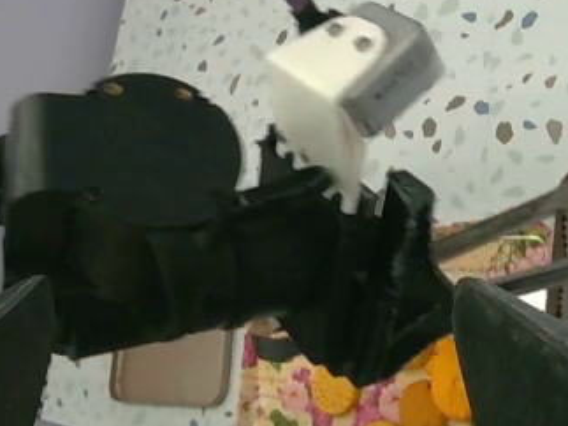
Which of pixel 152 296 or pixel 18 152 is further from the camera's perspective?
pixel 152 296

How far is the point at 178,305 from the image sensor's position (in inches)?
9.61

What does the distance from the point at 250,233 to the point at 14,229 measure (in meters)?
0.099

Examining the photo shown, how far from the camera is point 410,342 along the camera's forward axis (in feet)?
1.063

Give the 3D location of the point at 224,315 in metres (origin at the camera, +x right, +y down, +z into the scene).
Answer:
(-0.024, 0.040, 0.270)

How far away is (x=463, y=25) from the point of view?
62.2 centimetres

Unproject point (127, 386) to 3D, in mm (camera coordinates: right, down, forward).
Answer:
(-180, 199, 788)

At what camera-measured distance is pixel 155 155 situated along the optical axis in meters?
0.199

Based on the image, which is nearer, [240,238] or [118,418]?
[240,238]

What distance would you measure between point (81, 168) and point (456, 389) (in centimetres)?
39.5

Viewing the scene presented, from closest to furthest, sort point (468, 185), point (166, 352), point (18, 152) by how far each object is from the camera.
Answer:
point (18, 152) → point (468, 185) → point (166, 352)

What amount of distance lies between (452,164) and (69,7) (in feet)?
2.293

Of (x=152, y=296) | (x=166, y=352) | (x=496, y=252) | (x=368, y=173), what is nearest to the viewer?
(x=152, y=296)

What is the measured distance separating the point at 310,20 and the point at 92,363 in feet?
2.221

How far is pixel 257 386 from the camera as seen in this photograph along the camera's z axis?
660mm

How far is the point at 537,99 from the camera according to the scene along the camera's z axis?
1.822 feet

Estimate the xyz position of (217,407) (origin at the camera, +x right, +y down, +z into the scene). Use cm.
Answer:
(-6.7, 19.5, 69.1)

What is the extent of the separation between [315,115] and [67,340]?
0.123 meters

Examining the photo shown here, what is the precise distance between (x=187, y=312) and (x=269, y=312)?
0.044 m

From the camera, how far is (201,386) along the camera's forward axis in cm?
71.0

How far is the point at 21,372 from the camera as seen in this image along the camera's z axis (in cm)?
12.8

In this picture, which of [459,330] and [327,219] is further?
[327,219]

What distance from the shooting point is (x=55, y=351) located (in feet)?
0.829
